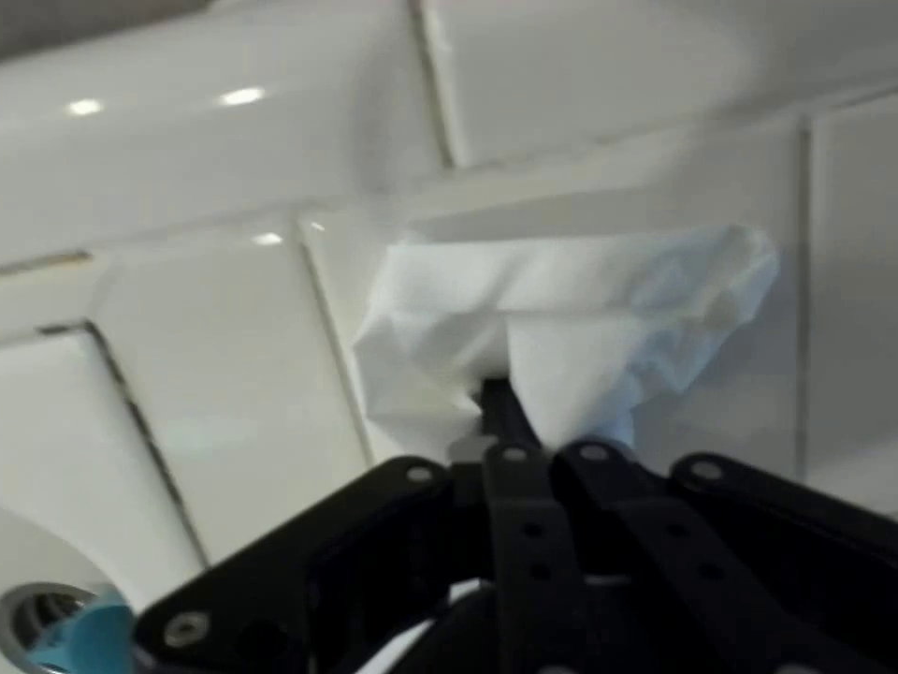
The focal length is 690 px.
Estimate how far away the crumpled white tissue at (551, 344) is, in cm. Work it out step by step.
Actual span ~ 8.6 cm
Endpoints: (355, 355), (729, 335)
Span in pixels = sqrt((729 - 355)**2 + (355 - 335)**2) = 375 px
Distance from the camera = focal length * actual span / span in pixels = 690 * 8.6 / 375 = 15.8 cm
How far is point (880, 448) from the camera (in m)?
0.17
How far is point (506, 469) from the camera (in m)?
0.12
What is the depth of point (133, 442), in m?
0.19
